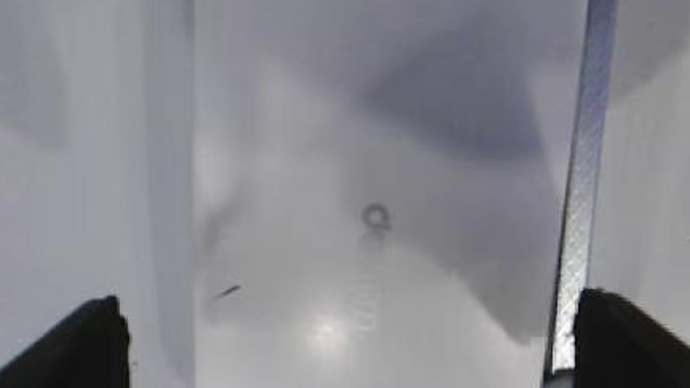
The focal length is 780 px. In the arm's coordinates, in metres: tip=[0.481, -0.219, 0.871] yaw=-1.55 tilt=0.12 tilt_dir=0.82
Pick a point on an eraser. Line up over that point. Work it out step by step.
Eraser: pixel (382, 194)
Where the gripper would land: (351, 296)
Gap right in the image ≈ 0.004 m
Gap up in the image ≈ 0.018 m
Image right, in the arm's axes = (cos(yaw), sin(yaw)) = (cos(-1.55), sin(-1.55)) = (0.021, -1.000)
Image up, in the arm's axes = (-sin(yaw), cos(yaw)) = (1.000, 0.021)
Move = gap right × image right + gap up × image up = 0.004 × (0.021, -1.000) + 0.018 × (1.000, 0.021) = (0.018, -0.004) m
Target = tip + move = (0.481, -0.219) + (0.018, -0.004) = (0.499, -0.223) m
Length of the move = √(0.018² + (-0.004)²) = 0.018 m
Lined up to begin with (within 0.02 m)? 0.018 < 0.02, so yes
